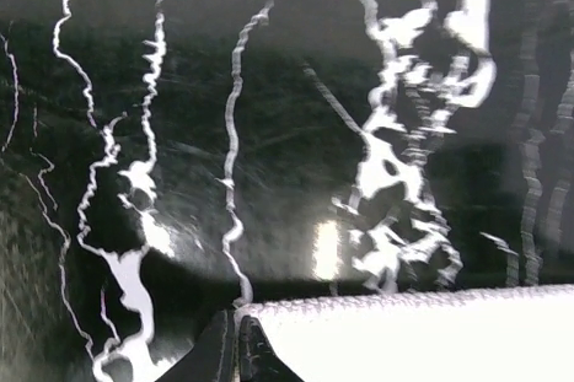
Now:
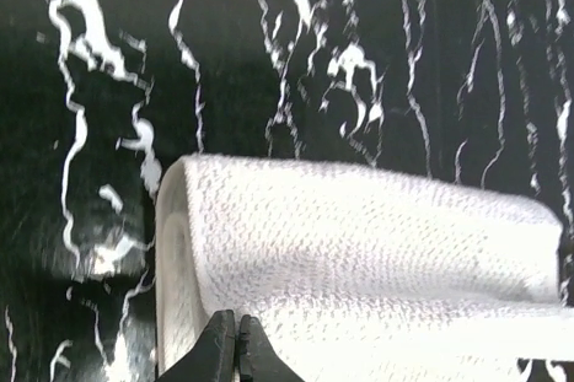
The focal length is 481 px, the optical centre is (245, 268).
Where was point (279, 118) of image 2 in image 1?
out of view
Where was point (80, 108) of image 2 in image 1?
out of view
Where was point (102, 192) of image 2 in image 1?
out of view
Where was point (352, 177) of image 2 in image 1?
out of view
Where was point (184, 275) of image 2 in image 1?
out of view
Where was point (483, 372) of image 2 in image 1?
out of view
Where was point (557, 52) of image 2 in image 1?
out of view
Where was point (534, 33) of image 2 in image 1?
out of view
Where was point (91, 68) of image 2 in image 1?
out of view
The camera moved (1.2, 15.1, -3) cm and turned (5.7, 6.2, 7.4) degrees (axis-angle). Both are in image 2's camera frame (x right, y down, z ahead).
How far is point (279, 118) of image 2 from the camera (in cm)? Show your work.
In image 1: out of view, so can't triangulate
Estimated depth ≈ 22.5 cm
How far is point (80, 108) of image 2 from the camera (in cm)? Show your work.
In image 1: out of view, so can't triangulate
Estimated depth ≈ 18.4 cm
